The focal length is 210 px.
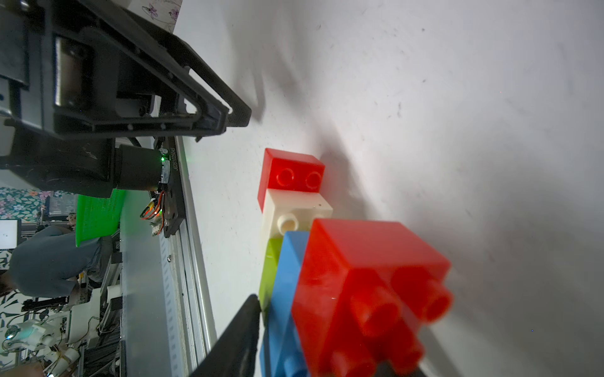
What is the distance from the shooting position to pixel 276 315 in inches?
3.06

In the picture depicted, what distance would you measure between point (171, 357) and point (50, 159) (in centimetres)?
28.0

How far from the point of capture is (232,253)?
199 millimetres

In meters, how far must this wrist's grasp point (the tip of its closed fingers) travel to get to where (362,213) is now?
0.051

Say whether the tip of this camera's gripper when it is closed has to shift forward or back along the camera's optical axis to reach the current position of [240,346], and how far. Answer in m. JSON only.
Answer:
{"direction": "back", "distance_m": 0.025}

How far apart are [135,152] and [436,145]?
14.96 inches

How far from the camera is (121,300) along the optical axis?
63.1cm

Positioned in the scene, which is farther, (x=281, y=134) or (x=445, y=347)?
(x=281, y=134)

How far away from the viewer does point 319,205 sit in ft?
0.335

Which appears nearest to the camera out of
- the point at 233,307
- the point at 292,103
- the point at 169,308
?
the point at 292,103

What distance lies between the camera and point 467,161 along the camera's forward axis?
0.080 meters

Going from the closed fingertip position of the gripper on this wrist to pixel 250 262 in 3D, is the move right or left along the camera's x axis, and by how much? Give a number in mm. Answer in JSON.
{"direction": "left", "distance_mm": 44}

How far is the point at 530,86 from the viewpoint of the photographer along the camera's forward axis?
6.9 centimetres

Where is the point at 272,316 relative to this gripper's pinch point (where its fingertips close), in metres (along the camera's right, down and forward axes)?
(-0.012, -0.005, -0.015)

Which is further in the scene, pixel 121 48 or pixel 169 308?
pixel 169 308

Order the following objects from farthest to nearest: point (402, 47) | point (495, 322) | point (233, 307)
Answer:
1. point (233, 307)
2. point (402, 47)
3. point (495, 322)

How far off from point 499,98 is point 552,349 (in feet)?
0.255

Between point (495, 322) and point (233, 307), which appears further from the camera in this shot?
point (233, 307)

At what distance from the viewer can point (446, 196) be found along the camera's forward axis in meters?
0.085

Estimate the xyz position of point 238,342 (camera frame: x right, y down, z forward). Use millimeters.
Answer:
(-21, 47, 69)

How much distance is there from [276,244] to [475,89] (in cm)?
9.8

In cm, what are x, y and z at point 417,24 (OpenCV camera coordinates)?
(5.1, -6.8, 9.4)

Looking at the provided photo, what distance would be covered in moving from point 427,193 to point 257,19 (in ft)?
0.625

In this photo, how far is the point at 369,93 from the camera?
108 millimetres

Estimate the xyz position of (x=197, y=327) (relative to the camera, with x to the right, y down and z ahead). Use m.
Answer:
(-0.119, 0.149, 0.243)

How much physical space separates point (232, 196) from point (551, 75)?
0.204 meters

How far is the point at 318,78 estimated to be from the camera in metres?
0.132
